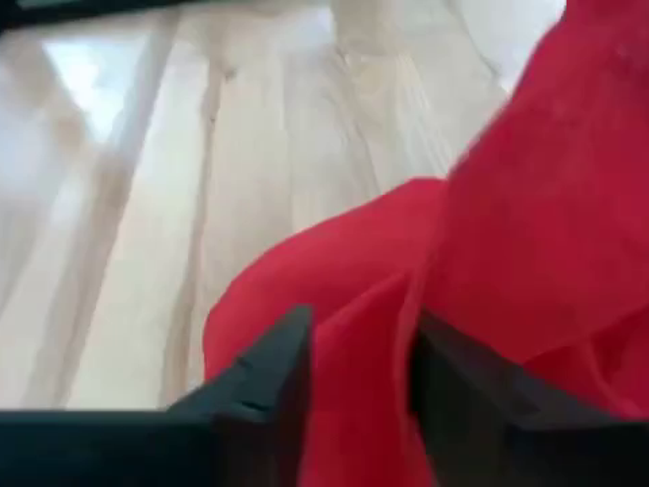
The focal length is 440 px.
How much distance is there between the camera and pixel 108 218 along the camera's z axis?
23.9cm

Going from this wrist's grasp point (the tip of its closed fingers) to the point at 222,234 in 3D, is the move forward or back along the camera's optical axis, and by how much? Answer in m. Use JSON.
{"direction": "forward", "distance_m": 0.114}

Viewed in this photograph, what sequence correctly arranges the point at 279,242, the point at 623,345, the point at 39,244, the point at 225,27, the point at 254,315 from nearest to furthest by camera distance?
the point at 623,345 → the point at 254,315 → the point at 279,242 → the point at 39,244 → the point at 225,27

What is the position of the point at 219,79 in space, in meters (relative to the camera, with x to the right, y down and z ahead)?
(-0.078, -0.122, 0.325)

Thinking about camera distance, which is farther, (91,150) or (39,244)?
(91,150)

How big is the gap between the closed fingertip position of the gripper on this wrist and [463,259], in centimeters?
3.0

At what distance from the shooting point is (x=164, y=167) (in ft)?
0.865

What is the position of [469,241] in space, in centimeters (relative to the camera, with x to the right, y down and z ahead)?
(3.8, -0.1, 11.5)

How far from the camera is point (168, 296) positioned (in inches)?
7.91

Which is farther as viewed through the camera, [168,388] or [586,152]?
[168,388]

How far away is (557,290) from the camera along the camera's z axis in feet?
0.400

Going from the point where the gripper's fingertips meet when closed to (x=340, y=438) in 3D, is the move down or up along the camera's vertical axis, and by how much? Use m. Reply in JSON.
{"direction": "down", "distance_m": 0.029}

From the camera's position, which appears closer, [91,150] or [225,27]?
[91,150]

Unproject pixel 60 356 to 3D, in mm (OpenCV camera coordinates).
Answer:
(-114, 49, 186)

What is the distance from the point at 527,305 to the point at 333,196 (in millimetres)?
131

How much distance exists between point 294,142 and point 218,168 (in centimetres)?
4.8

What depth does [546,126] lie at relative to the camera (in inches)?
5.00

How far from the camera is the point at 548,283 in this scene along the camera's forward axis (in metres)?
0.121

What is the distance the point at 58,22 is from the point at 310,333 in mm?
492

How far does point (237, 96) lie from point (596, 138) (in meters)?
0.238

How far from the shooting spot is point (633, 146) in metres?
0.130

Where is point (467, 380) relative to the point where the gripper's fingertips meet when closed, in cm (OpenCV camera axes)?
(1.3, 0.3, -3.9)

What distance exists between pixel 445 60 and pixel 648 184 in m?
0.212

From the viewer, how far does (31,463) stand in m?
0.035

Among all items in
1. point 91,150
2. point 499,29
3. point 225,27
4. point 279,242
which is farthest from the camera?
point 225,27

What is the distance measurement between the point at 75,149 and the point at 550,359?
295 mm

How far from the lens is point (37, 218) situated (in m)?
0.245
